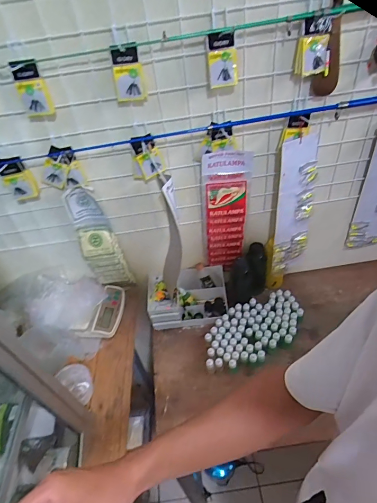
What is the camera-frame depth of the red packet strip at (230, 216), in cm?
90.7
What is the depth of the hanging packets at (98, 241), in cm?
92.2
